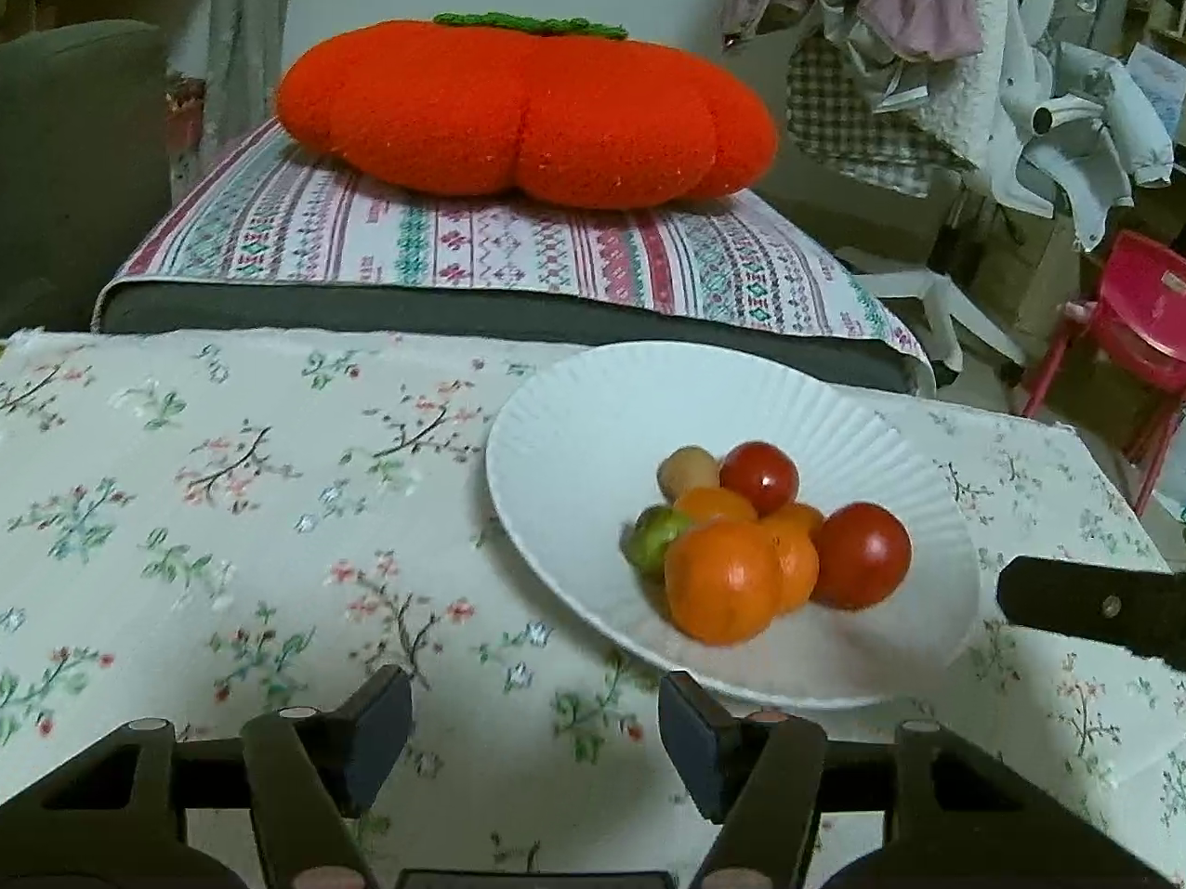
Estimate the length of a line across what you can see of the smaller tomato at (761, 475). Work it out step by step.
Actual span: about 3.5 cm
Opposite edges: (731, 452), (794, 501)
Span in pixels = sqrt((794 - 731)^2 + (501 - 452)^2) = 80 px
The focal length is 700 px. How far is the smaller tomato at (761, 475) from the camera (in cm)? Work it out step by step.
Distance = focal length * actual span / span in pixels = 700 * 3.5 / 80 = 30.6 cm
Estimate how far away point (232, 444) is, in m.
0.294
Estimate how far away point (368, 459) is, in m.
0.305
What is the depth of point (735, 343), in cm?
41.4
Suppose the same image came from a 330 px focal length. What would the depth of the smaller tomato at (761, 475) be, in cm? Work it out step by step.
Distance = focal length * actual span / span in pixels = 330 * 3.5 / 80 = 14.4 cm
